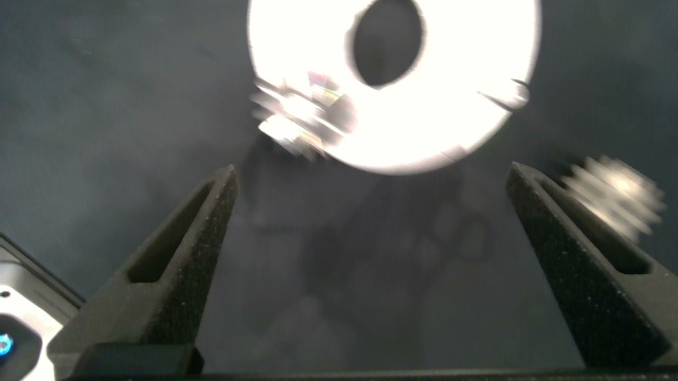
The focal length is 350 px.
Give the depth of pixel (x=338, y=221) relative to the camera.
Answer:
About 22.4 cm.
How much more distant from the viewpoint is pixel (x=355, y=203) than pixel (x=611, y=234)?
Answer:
13.3 cm behind.
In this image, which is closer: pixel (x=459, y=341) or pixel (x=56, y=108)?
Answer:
Pixel (x=56, y=108) is closer to the camera.
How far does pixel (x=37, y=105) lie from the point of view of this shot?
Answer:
20.3 cm, roughly.
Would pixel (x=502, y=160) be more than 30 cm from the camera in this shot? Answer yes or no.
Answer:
no
